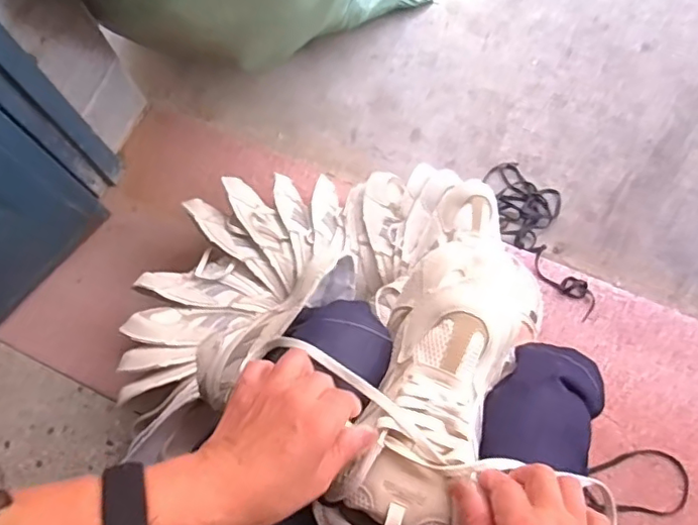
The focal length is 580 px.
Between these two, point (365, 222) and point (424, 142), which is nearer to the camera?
point (365, 222)

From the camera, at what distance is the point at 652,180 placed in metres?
1.02

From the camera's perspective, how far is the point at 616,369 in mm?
896

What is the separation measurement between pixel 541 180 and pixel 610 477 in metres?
0.49

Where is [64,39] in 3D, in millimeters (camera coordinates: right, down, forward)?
(-408, -318, 835)

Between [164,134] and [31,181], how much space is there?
1.013 ft

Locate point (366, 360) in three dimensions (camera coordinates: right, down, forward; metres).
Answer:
(0.014, 0.078, 0.464)

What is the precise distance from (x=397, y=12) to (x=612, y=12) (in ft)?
1.42

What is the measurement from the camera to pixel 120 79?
0.97m

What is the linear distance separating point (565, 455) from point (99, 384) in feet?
2.41

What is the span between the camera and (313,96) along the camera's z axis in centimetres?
110.4

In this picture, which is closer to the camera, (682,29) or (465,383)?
(465,383)

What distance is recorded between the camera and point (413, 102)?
1086mm

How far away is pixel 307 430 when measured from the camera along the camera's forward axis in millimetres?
341

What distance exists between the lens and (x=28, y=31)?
0.78 meters

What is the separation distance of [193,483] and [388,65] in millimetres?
960

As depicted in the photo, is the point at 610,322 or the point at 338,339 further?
the point at 610,322

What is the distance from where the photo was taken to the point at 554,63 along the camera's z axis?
112.1 cm

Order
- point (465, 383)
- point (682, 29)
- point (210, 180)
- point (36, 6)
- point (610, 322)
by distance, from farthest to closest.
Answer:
point (682, 29) → point (210, 180) → point (610, 322) → point (36, 6) → point (465, 383)

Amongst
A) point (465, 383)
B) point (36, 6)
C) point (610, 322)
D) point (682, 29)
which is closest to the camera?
point (465, 383)

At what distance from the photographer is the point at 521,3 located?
1181 millimetres

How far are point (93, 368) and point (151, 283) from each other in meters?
0.22

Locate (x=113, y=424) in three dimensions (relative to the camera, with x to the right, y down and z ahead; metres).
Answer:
(-0.357, 0.246, 0.885)
